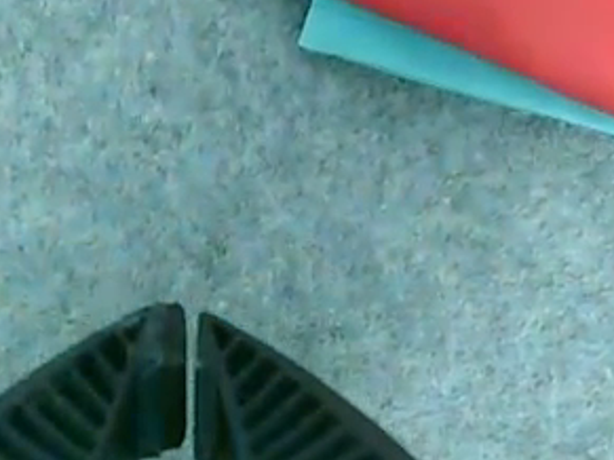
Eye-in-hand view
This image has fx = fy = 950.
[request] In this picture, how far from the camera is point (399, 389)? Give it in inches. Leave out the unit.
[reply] 10.5
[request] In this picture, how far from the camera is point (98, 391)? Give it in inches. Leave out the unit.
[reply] 4.6
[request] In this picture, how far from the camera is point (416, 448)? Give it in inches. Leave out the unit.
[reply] 10.6
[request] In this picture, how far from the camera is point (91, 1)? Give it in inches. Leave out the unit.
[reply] 9.3
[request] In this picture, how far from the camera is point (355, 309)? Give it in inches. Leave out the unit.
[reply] 10.3
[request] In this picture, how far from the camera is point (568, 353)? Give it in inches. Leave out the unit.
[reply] 10.9
